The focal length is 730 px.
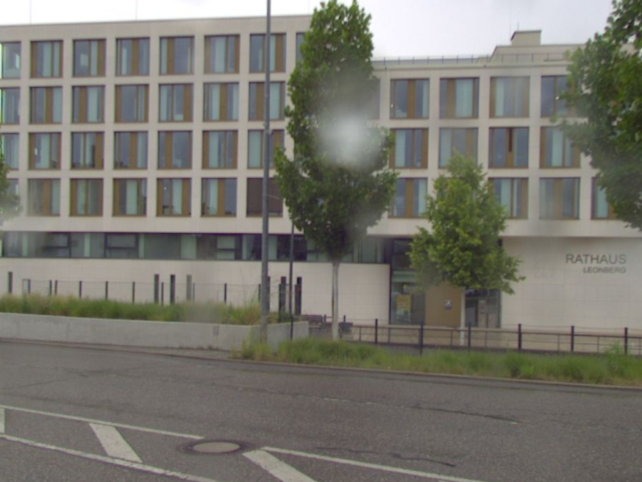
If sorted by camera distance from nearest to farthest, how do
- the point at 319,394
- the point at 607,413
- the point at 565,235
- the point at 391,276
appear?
the point at 607,413, the point at 319,394, the point at 565,235, the point at 391,276

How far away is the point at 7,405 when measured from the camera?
978 cm

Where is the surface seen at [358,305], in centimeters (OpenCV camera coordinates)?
(258, 443, 5160)

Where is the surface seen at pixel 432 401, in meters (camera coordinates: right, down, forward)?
(1.53, 2.16, 10.19)

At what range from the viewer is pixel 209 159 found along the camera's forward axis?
5169cm

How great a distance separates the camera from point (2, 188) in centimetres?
2363

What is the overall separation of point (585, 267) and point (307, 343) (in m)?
37.9

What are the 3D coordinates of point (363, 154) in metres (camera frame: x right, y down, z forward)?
(0.98, -1.98, 17.54)

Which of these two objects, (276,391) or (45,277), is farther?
(45,277)

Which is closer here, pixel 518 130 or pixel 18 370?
pixel 18 370

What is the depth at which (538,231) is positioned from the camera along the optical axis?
161 ft

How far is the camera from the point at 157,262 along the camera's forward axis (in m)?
51.3

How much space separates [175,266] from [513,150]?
24.2 metres

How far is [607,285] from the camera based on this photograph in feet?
161

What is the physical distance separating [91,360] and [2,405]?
623cm

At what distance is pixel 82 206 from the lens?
52.5 meters

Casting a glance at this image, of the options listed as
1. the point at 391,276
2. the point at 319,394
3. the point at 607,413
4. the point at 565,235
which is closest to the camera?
the point at 607,413

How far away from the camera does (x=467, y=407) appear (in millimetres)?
9766

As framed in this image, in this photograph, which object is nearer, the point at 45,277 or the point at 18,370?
the point at 18,370

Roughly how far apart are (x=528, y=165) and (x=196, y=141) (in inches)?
885

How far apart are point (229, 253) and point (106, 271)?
29.1 ft

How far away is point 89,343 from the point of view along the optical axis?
761 inches

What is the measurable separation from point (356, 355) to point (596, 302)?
37.8 m
